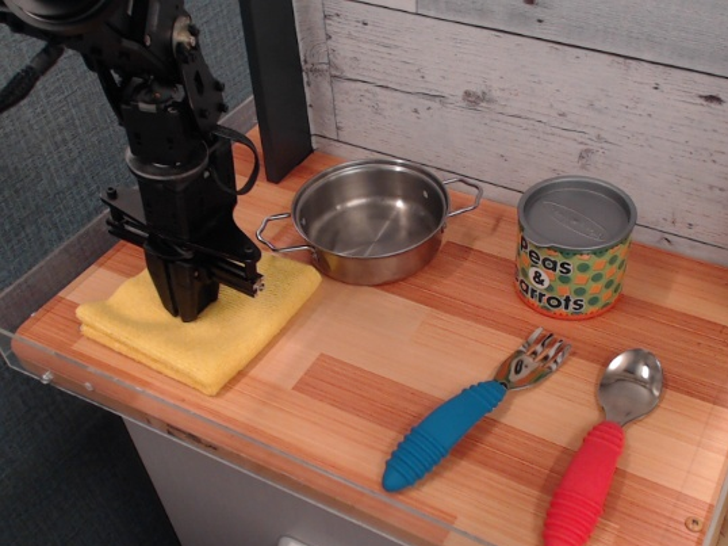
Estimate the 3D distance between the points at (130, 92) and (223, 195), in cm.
8.0
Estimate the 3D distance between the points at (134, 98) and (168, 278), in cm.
11.7
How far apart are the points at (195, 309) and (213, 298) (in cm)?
2.3
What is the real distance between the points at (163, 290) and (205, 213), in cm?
6.1
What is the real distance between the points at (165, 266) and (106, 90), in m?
0.112
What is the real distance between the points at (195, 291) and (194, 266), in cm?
1.8
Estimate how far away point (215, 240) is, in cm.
44.6
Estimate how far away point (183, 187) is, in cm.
42.2
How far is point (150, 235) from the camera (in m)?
0.464
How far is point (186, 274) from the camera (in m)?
0.456
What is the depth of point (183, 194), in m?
0.424
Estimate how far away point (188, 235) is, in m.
0.442
